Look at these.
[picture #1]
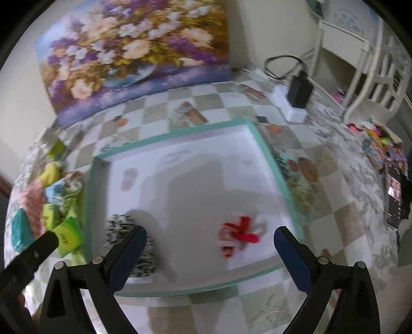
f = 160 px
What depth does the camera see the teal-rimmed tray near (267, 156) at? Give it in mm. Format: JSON {"answer_mm": 231}
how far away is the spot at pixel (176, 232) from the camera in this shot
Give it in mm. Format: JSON {"answer_mm": 202}
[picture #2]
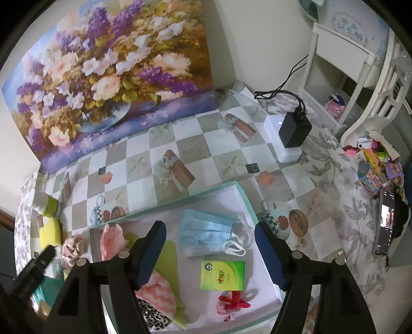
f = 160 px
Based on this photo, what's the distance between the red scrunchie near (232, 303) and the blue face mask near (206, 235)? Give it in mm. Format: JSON {"answer_mm": 119}
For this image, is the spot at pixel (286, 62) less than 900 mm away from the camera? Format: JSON {"answer": true}
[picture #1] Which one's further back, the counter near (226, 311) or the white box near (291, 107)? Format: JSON {"answer": "white box"}
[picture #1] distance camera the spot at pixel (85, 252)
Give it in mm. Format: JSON {"answer_mm": 158}
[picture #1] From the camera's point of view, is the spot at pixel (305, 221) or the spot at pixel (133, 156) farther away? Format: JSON {"answer": "spot at pixel (133, 156)"}
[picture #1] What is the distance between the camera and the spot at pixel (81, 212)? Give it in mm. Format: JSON {"answer_mm": 217}
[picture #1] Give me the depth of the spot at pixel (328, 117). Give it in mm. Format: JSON {"answer_mm": 323}
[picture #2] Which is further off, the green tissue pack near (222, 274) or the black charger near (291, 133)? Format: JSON {"answer": "black charger"}
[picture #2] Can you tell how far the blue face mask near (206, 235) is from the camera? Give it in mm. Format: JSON {"answer_mm": 229}
